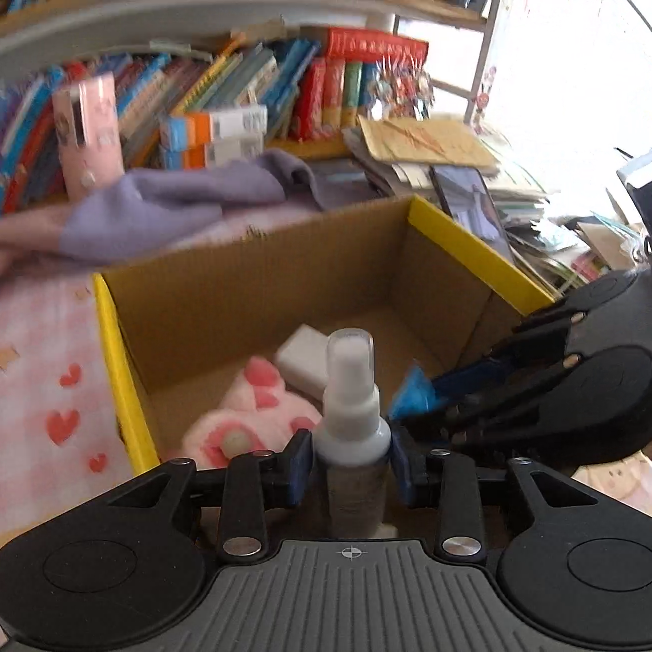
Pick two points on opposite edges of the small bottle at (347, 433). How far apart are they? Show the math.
True span ~ 2.6 cm
Endpoints: (313, 433), (390, 433)
Apparent span = 390 - 313 = 77 px
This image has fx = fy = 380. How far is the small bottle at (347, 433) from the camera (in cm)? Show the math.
Depth = focal length * true span / apparent span = 380 * 2.6 / 77 = 12.8 cm
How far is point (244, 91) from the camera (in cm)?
44.9
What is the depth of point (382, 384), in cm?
29.9
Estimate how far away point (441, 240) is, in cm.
27.3
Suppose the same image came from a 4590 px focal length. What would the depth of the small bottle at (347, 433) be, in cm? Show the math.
Depth = focal length * true span / apparent span = 4590 * 2.6 / 77 = 155.0 cm
